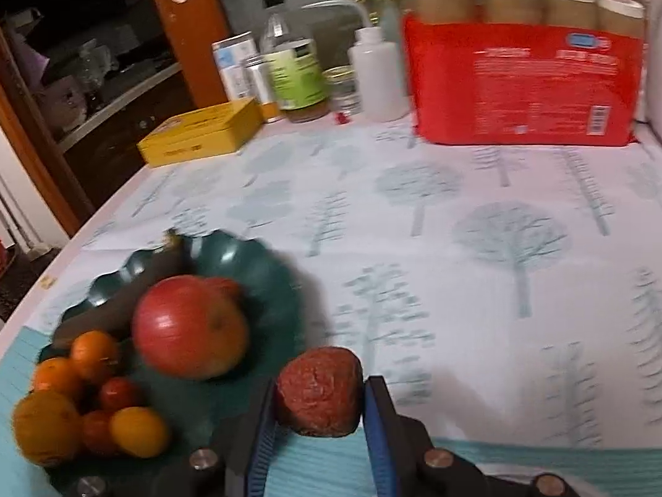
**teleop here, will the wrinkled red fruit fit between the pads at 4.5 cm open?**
Yes

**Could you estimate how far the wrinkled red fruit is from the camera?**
From where the picture was taken, the wrinkled red fruit is about 10.9 cm away.

